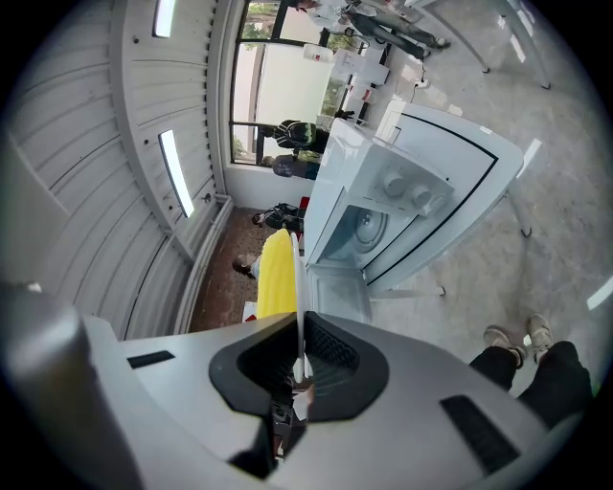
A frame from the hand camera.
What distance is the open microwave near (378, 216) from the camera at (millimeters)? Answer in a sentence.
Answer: The open microwave near (378, 216) sits 460 millimeters from the camera.
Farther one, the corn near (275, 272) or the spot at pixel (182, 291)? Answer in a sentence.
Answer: Comparing the spot at pixel (182, 291) and the corn near (275, 272), the more distant object is the spot at pixel (182, 291).
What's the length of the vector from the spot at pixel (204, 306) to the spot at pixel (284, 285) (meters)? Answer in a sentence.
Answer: Going straight from the spot at pixel (204, 306) to the spot at pixel (284, 285) covers 2.907 meters.
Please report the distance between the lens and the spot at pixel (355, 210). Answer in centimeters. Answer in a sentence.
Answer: Relative to the camera, the spot at pixel (355, 210) sits at a depth of 58.3 centimeters.
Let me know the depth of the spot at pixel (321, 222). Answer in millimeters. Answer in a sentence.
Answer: From the lens, the spot at pixel (321, 222) is about 401 millimeters away.
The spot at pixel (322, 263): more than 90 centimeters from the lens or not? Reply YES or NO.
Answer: NO.
